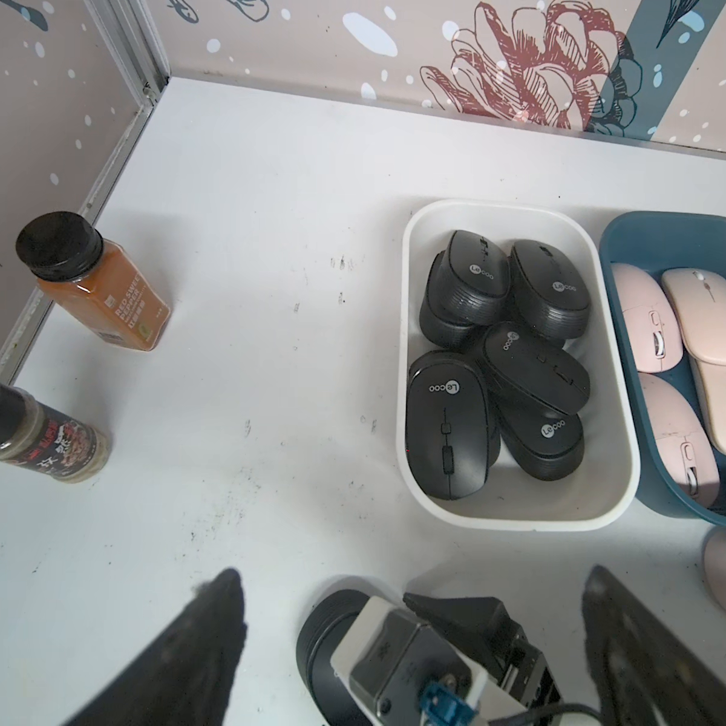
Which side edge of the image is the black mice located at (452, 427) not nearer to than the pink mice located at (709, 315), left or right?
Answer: right
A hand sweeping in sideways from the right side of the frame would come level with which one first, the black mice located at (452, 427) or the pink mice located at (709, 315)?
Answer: the pink mice
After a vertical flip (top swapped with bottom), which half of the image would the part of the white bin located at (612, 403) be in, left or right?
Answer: right
